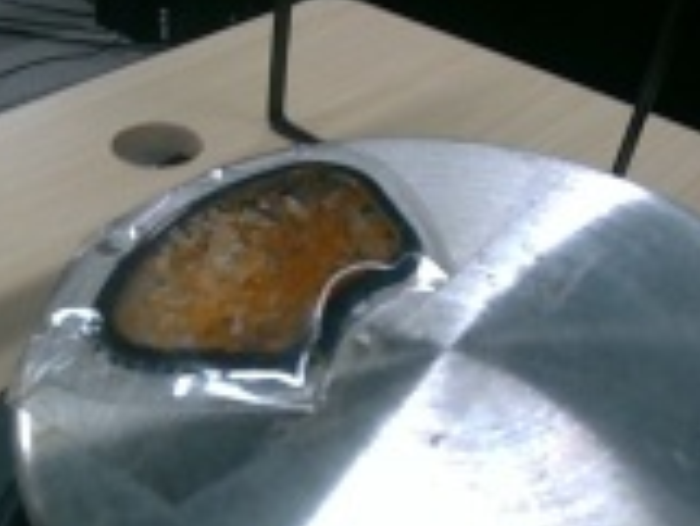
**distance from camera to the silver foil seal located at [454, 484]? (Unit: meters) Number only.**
0.066

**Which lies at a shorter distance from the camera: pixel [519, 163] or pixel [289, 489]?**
pixel [289, 489]

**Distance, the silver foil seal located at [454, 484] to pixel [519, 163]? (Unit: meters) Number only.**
0.039

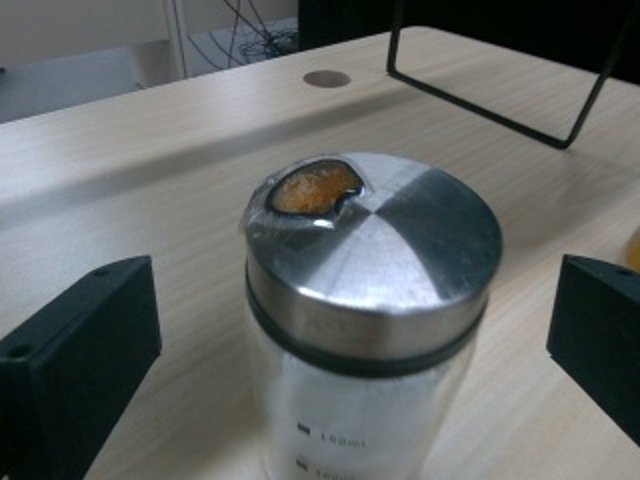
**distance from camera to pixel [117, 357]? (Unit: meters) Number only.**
0.077

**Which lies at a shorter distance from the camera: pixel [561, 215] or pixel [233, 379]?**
pixel [233, 379]

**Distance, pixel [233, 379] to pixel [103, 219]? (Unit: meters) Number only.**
0.162

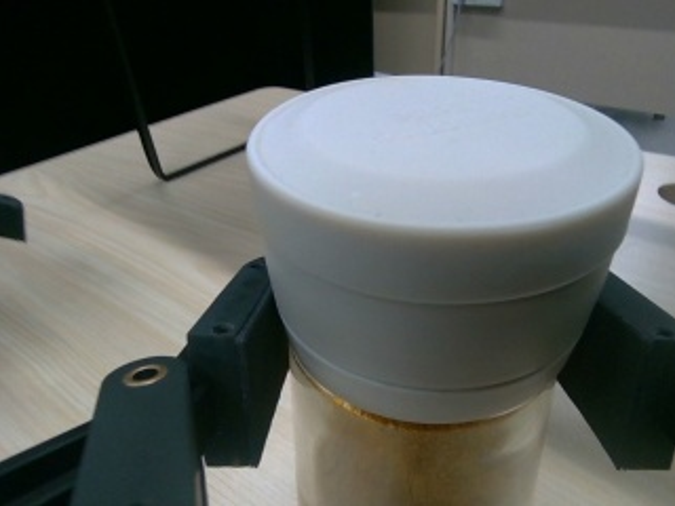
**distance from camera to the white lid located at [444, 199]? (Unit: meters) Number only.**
0.057

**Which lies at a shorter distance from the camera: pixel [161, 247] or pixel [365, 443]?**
pixel [365, 443]

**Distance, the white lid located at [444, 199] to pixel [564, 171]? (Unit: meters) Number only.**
0.019

